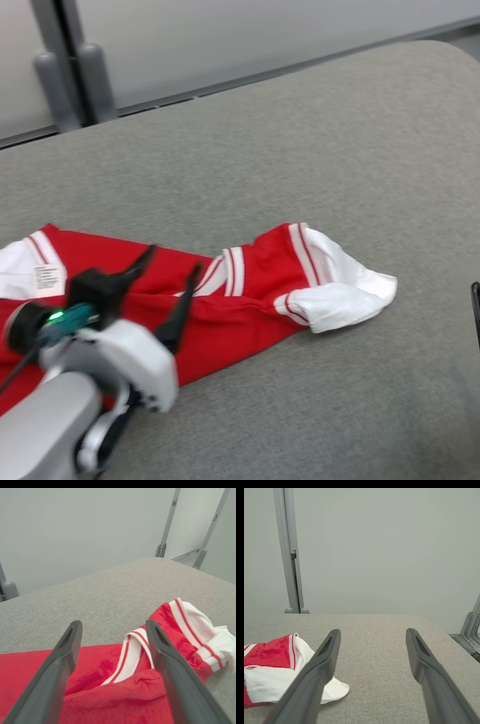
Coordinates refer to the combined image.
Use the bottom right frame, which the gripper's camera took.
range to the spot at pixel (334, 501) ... 66cm
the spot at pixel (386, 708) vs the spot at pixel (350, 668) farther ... the spot at pixel (350, 668)
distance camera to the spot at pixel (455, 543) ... 77cm
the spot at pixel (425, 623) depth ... 48cm
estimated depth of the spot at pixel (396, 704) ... 21cm
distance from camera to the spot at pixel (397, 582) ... 81cm
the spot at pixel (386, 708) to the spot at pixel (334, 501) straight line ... 73cm
